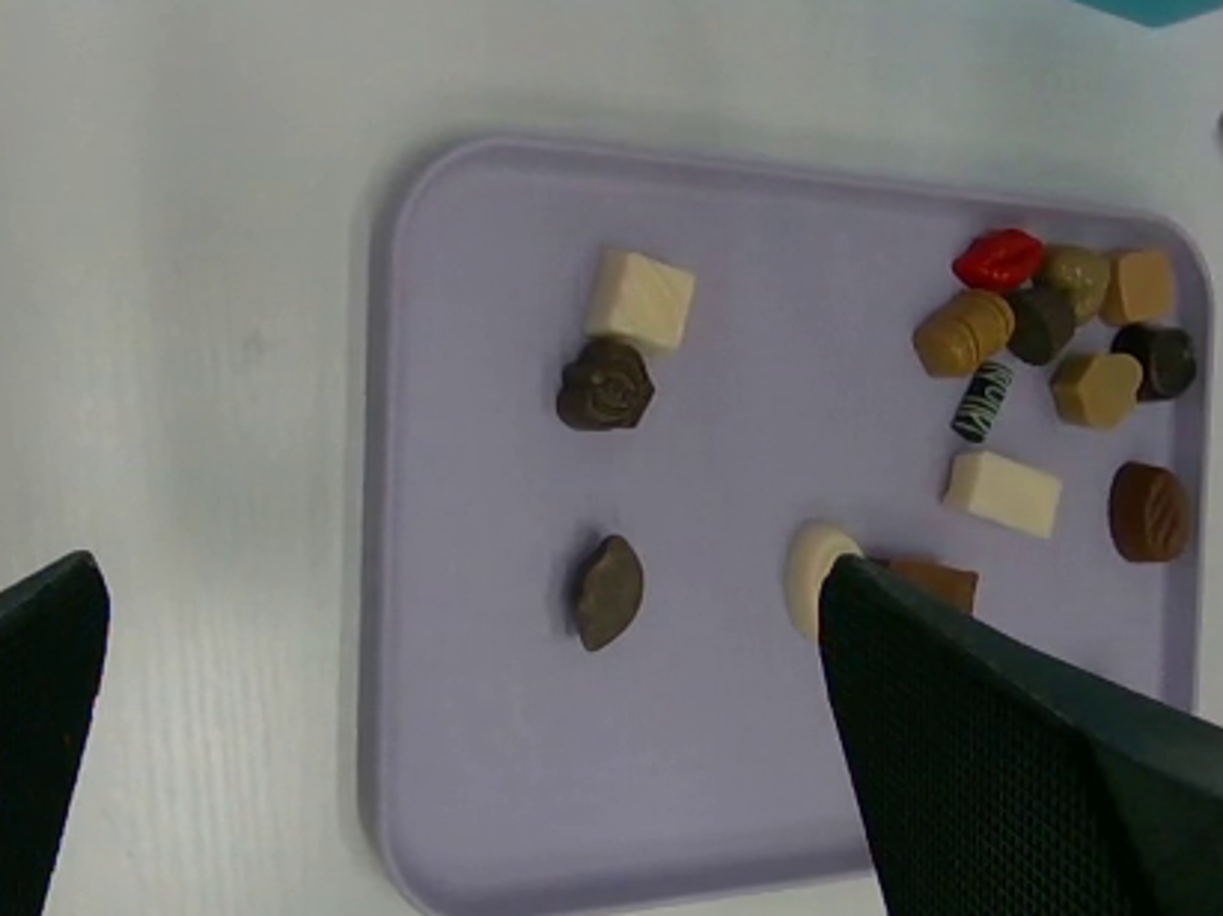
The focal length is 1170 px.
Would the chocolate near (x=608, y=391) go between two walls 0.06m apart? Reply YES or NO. YES.
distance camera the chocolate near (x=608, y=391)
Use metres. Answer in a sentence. It's about 0.323m away.
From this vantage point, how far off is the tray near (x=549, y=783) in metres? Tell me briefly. Close to 0.339m.
